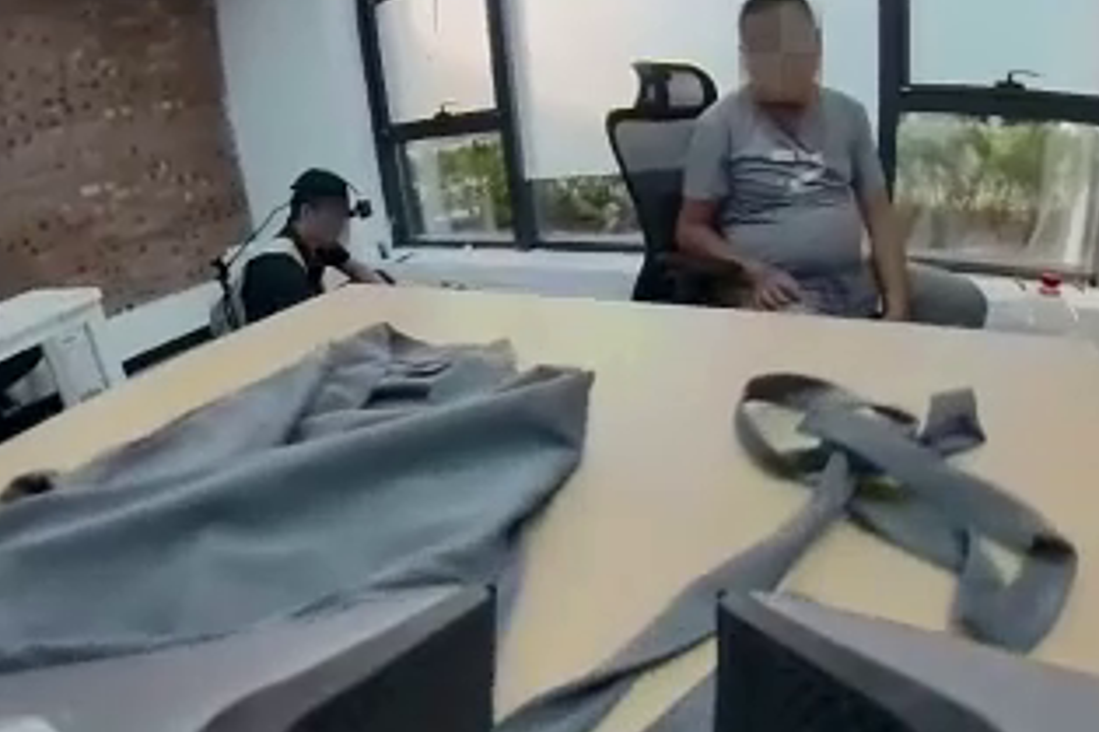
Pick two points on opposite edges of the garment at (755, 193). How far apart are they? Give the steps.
Actual size ≈ 44.6 cm
Endpoints: (682, 187), (860, 203)
Size in the image = √((860 − 682)² + (203 − 187)²) = 179 px
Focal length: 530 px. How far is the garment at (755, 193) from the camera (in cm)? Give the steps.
Depth = focal length × actual size / size in the image = 530 × 44.6 / 179 = 132.1 cm
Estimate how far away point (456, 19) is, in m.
2.315
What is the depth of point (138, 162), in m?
2.323
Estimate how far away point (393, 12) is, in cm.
242.2
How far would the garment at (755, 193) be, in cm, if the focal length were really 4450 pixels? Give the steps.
Depth = focal length × actual size / size in the image = 4450 × 44.6 / 179 = 1108.8 cm
